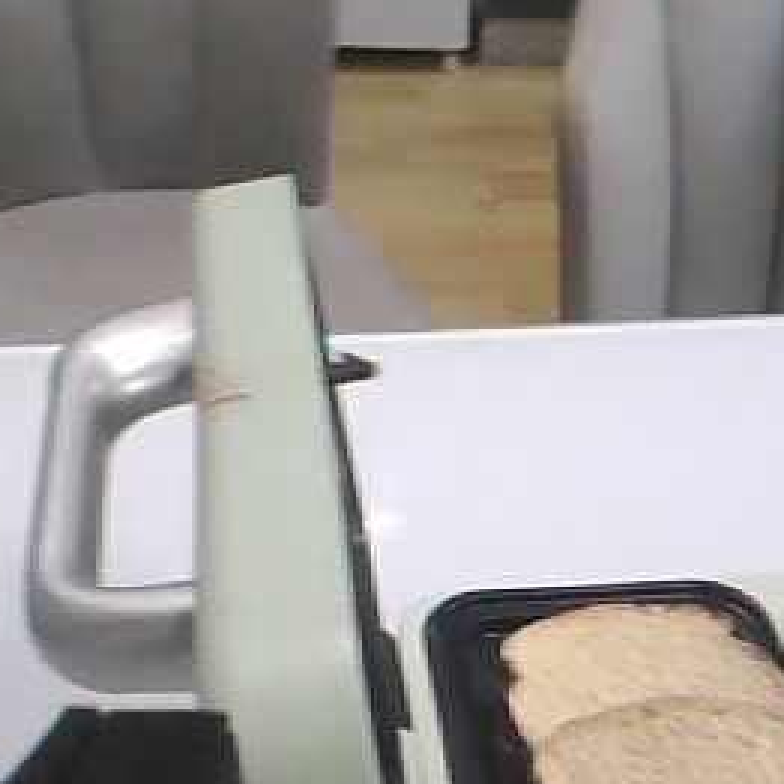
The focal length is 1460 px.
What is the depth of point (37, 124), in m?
1.552
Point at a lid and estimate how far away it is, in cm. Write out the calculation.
Pixel: (285, 602)
Endpoints: (211, 703), (368, 680)
Apparent span = √((368 - 211)² + (703 - 680)²) = 159 px
True span ≈ 2.9 cm
Depth = focal length · true span / apparent span = 1460 · 2.9 / 159 = 26.6 cm
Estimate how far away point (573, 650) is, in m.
0.541
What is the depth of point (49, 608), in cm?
30.5
